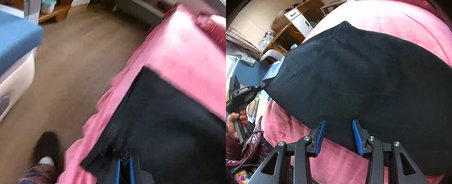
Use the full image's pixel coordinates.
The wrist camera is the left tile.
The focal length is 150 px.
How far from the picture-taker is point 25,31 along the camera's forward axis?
0.407 metres

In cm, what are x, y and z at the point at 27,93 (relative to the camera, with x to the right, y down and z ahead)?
(-41.8, -1.3, 62.3)

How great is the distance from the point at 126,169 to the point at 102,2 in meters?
1.883

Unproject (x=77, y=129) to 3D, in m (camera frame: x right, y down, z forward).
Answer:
(-0.159, 0.164, 0.626)

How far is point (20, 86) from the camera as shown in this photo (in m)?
0.447

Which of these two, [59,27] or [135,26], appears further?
[135,26]

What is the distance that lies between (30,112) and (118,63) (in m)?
0.635

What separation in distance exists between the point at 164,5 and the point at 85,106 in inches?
55.78

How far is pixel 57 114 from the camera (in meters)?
0.626

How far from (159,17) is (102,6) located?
65.4cm

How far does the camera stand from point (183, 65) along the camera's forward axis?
35.8cm

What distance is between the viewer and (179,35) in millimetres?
512

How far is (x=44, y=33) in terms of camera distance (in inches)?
35.68

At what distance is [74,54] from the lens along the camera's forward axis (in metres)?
0.882

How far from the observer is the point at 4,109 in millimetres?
415

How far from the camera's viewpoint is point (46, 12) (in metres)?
0.794

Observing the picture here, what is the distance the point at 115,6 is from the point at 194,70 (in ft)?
4.552

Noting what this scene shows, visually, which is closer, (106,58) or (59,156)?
(59,156)

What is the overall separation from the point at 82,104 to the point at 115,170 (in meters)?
0.631

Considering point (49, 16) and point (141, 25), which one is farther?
point (141, 25)

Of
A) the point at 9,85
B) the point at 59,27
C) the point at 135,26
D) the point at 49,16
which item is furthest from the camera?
the point at 135,26

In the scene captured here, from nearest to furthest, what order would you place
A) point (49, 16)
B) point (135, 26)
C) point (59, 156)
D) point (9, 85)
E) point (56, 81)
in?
point (9, 85), point (59, 156), point (56, 81), point (49, 16), point (135, 26)

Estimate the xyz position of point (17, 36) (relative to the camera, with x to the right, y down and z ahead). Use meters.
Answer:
(-0.318, -0.203, 0.385)
